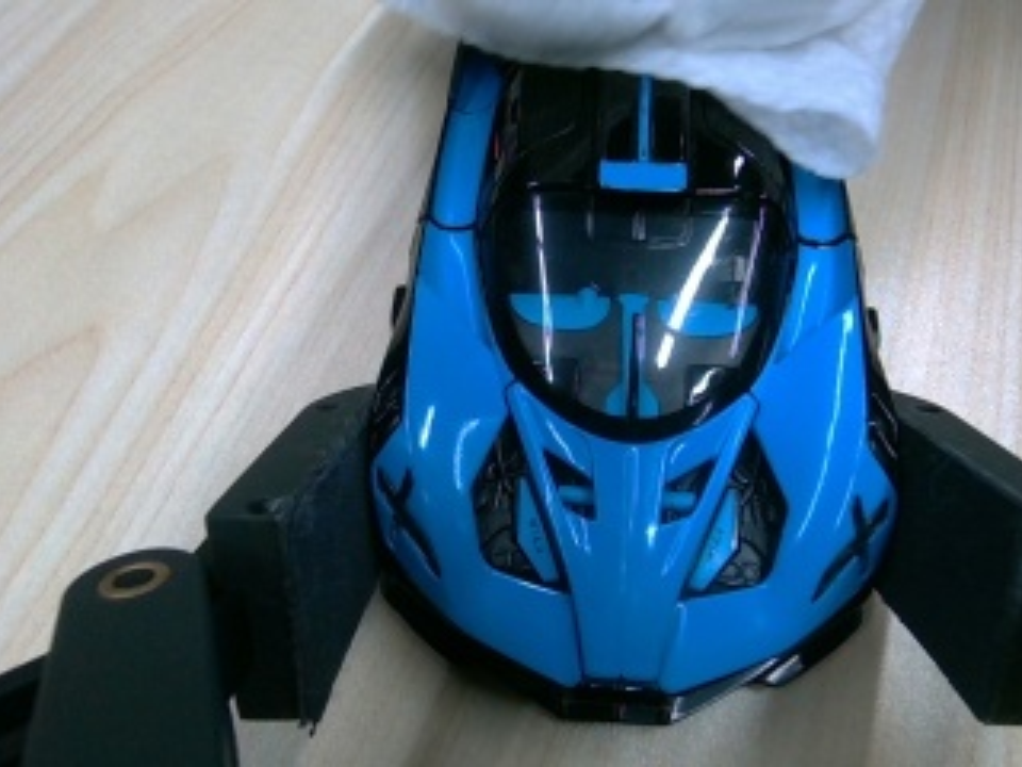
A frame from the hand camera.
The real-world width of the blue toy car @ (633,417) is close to 2.3 inches.
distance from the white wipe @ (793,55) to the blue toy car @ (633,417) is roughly 2.0 inches
